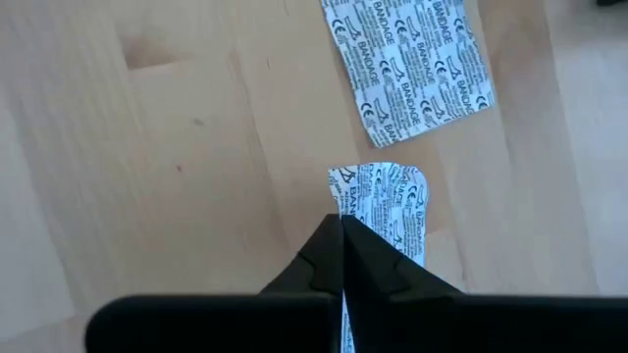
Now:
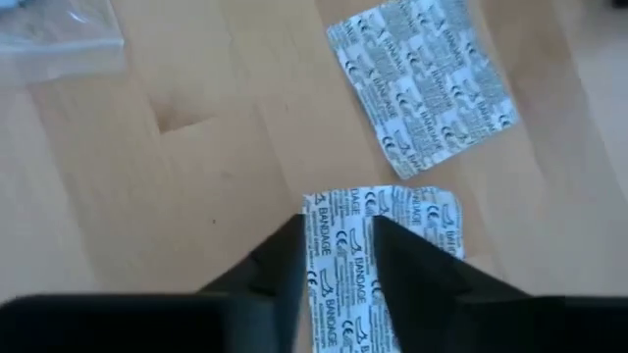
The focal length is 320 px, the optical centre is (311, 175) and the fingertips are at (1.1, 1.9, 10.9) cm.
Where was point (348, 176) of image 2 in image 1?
[325, 142]
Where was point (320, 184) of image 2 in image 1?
[295, 145]
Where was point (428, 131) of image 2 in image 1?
[407, 103]
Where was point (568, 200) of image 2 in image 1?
[530, 187]
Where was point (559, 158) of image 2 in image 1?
[527, 145]
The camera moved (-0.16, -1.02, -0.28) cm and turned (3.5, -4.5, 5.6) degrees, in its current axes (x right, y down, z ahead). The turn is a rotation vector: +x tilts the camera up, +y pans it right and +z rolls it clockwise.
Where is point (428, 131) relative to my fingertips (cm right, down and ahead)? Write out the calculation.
Match in image 1: (407, 103)
Lens distortion: small
Without the rotation = (407, 103) rotated by (-3.5, 4.5, -5.6) degrees = (427, 111)
Disparity in y = 111 - 131 = -20 px
Pixels from centre = 111 - 175 = -64 px
Depth = (focal length * move down - pixels from centre * move ahead) / disparity = (320 * (-1.02) - (-64) * (-0.28)) / (-20) = (-326.4 - 17.92) / (-20) = -344.32 / (-20) = 17.2 cm
Right of the camera = (x - centre x) * depth / focal length = (428 - 311) * 17.2 / 320 = 6.3 cm
Down from the camera = (y - centre y) * depth / focal length = (131 - 175) * 17.2 / 320 = -2.4 cm
From the fingertips = (right, down, depth) - fingertips = (6.3, -2.4, 17.2) - (1.1, 1.9, 10.9) = (5.2, -4.3, 6.3) cm
Between the fingers? no
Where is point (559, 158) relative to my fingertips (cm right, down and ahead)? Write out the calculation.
Match in image 1: (527, 145)
Lens distortion: small
Without the rotation = (527, 145) rotated by (-3.5, 4.5, -5.6) degrees = (561, 140)
Disparity in y = 140 - 158 = -18 px
Pixels from centre = 140 - 175 = -35 px
Depth = (focal length * move down - pixels from centre * move ahead) / disparity = (320 * (-1.02) - (-35) * (-0.28)) / (-18) = (-326.4 - 9.8) / (-18) = -336.2 / (-18) = 18.7 cm
Right of the camera ~ 14.7 cm
Down from the camera ~ -1.0 cm
From the fingertips = (right, down, depth) - fingertips = (14.7, -1.0, 18.7) - (1.1, 1.9, 10.9) = (13.6, -2.9, 7.8) cm
Between the fingers? no
